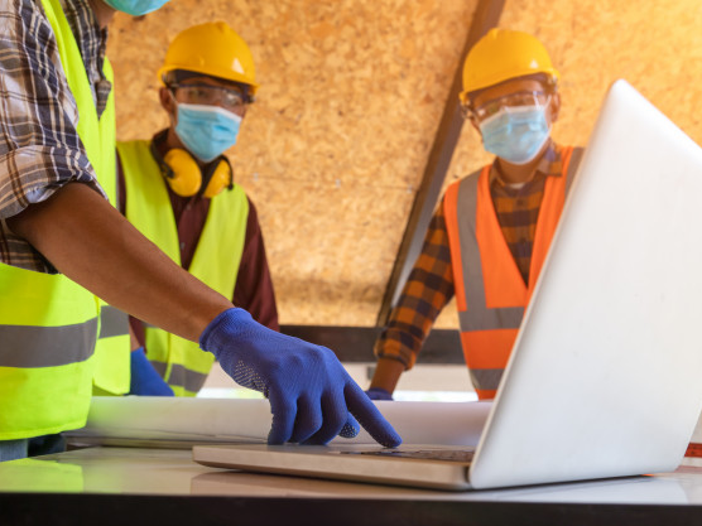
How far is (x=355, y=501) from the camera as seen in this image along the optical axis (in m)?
0.45

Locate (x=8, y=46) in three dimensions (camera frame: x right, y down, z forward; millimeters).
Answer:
(-479, -303, 994)

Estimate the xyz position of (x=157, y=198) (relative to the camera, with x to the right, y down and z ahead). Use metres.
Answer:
(-0.75, -0.25, 2.74)

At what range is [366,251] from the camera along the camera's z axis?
4.57 m

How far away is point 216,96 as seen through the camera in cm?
289

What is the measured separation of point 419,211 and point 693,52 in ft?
5.76

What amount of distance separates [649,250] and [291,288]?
419 cm

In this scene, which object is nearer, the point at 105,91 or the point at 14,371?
the point at 14,371

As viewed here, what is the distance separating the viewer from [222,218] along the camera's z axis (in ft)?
9.44

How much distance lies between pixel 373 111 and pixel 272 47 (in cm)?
67

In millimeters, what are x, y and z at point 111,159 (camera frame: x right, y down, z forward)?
(-534, -231, 1588)

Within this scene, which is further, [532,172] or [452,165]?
[452,165]

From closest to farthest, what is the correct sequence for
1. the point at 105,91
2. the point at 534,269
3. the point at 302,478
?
the point at 302,478 < the point at 105,91 < the point at 534,269

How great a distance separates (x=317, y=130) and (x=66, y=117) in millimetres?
3035

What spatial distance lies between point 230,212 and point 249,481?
2.36m

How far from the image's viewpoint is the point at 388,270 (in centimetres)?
469

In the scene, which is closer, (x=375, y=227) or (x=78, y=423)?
(x=78, y=423)

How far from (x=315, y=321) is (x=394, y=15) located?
84.1 inches

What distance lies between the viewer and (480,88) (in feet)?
9.69

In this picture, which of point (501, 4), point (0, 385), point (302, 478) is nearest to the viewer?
point (302, 478)

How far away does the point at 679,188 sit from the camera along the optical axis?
0.57 meters

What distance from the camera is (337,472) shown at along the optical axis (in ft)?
1.89

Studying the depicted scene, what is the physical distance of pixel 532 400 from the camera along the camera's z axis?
1.66 ft
